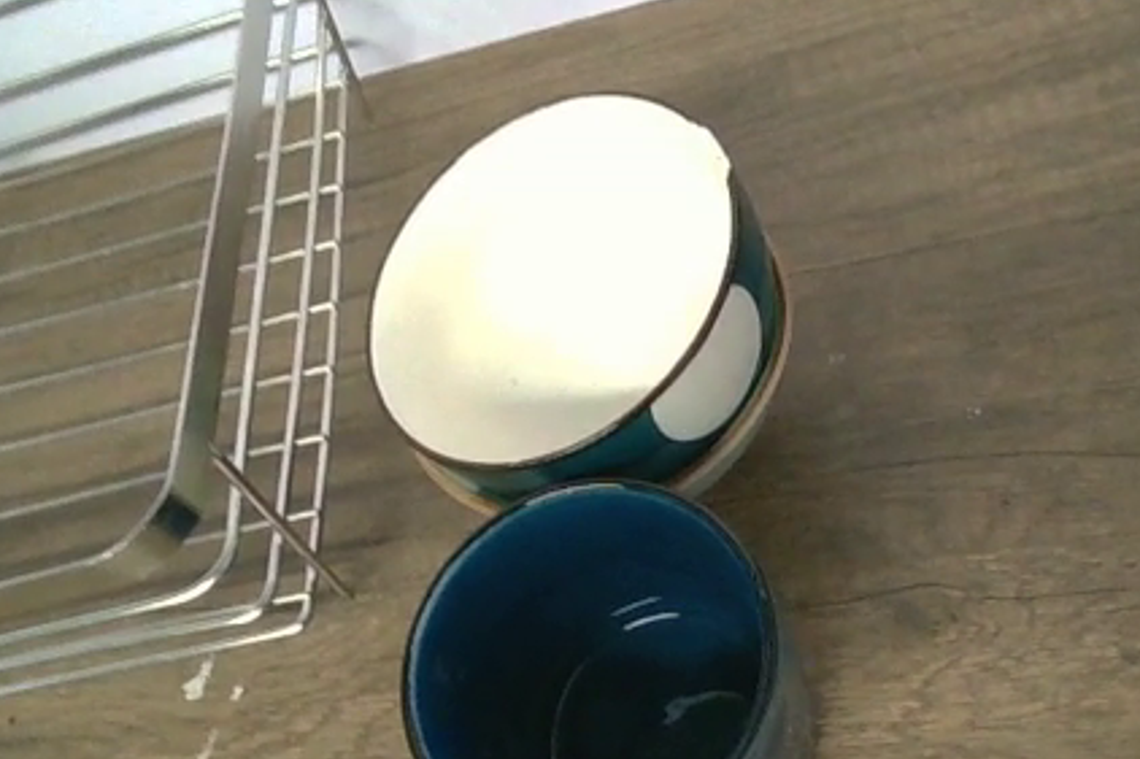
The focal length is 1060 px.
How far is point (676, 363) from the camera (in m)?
0.253
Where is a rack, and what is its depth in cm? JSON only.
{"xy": [76, 420], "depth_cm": 43.5}
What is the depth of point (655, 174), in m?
0.284
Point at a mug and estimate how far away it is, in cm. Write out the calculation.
Location: (582, 311)
Endpoints: (370, 326), (776, 268)
Span in the image = √((776 − 370)² + (326 − 268)²) = 410 px
Real span ≈ 11.6 cm
Distance = focal length × real span / span in the image = 1060 × 11.6 / 410 = 30.0 cm
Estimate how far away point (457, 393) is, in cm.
28.1
